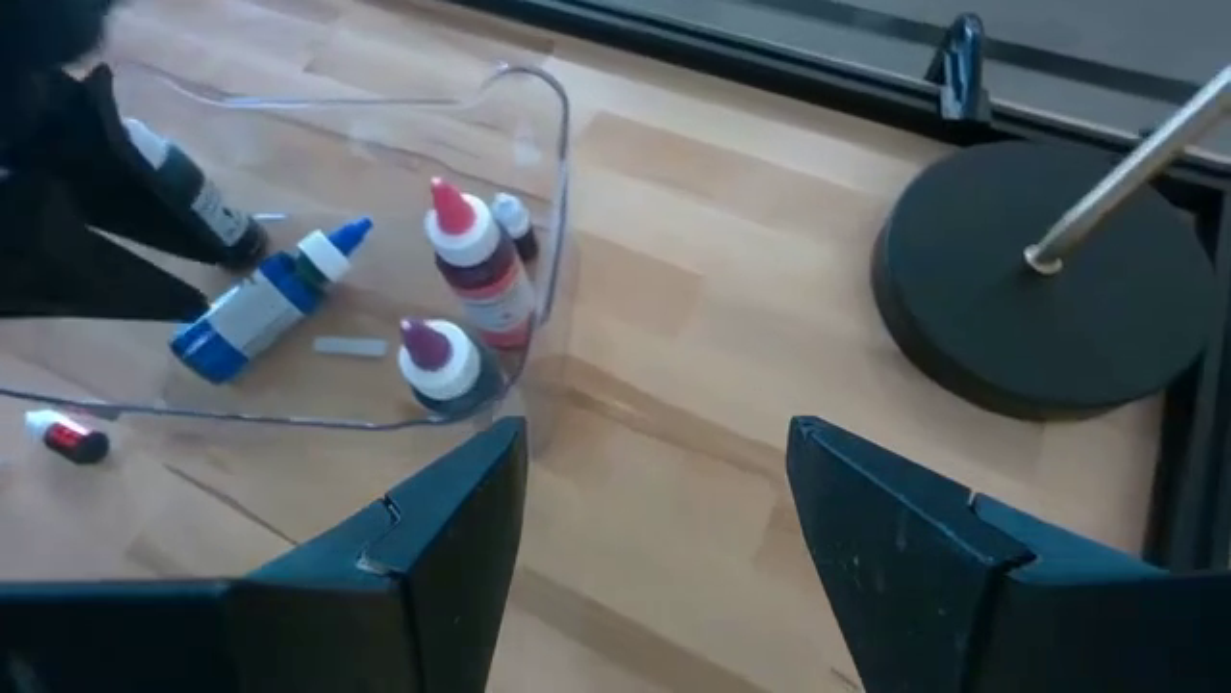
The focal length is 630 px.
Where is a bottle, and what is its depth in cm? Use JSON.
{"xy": [276, 297], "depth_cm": 33.6}
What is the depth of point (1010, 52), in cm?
153.6
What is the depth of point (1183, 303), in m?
0.29
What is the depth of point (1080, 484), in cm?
28.8
